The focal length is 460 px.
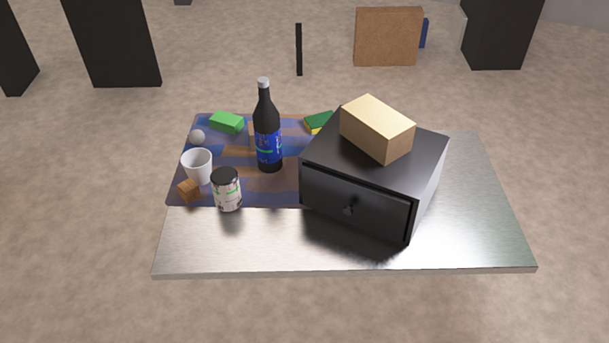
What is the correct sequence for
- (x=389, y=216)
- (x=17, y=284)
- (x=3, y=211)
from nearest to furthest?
(x=389, y=216)
(x=17, y=284)
(x=3, y=211)

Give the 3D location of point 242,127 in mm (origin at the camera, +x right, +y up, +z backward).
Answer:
(-207, 146, -1520)

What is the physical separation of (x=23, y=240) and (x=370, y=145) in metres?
1.94

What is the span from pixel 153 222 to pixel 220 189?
4.152 feet

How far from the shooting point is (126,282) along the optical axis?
81.01 inches

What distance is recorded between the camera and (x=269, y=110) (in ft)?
4.02

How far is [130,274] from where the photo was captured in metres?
2.09

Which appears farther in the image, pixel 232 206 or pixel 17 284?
pixel 17 284

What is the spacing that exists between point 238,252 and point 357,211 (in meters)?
0.32

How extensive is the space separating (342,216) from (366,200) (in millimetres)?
110

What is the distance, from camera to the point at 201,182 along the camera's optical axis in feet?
4.32

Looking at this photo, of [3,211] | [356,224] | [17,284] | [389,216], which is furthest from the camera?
[3,211]

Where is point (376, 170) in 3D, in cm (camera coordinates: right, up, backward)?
(17.6, 0.2, -111.4)

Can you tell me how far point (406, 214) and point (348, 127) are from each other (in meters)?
0.27

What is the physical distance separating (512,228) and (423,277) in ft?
3.02

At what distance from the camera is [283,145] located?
57.29 inches

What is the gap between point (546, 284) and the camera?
6.654ft

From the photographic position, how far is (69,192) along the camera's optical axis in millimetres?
2473

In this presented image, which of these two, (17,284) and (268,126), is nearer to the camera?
(268,126)

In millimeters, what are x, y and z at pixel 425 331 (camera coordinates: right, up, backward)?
(497, -656, -1873)

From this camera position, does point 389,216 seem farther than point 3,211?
No

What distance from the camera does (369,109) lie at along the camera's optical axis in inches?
45.28

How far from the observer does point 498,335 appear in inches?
73.10
